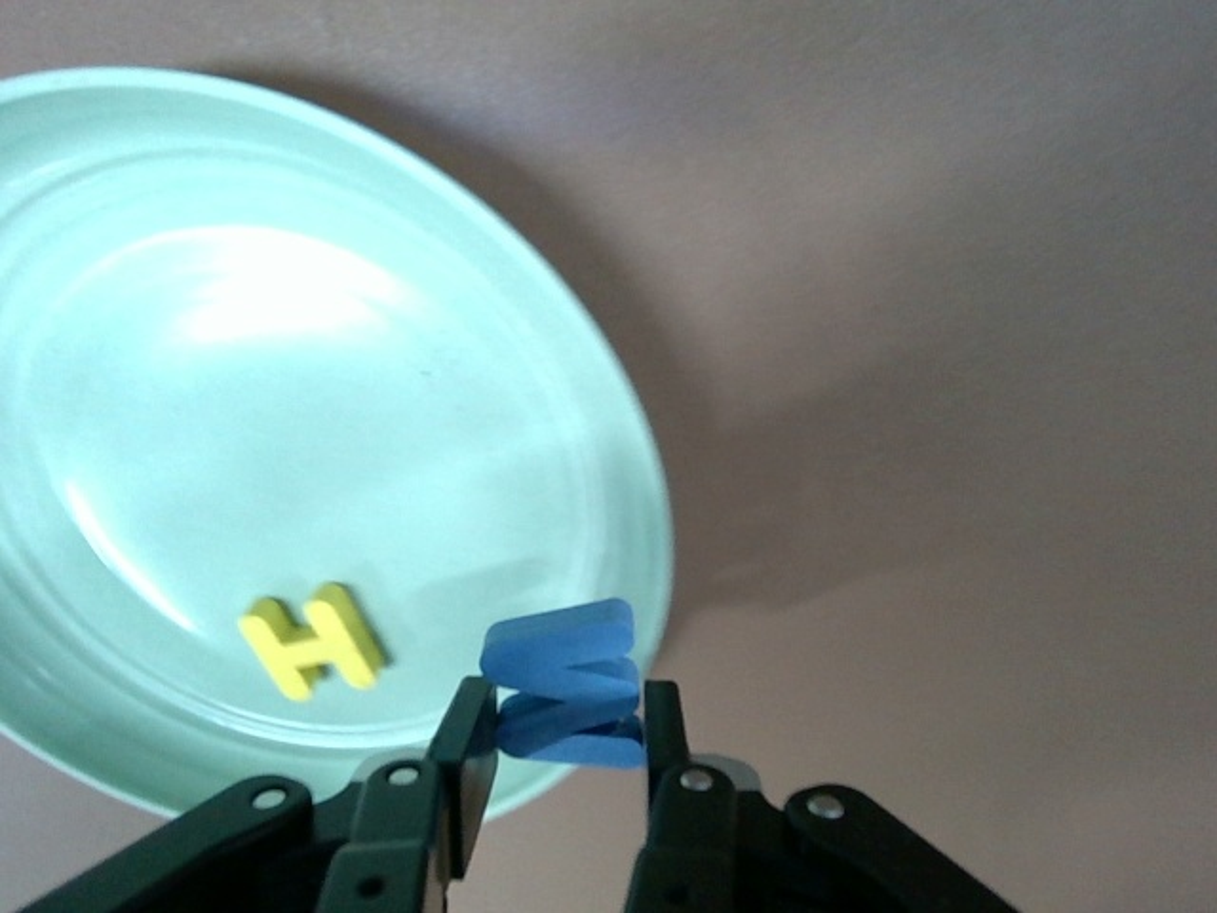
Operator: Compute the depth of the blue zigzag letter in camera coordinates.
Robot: 146 mm.
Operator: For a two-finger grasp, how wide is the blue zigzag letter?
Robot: 28 mm.
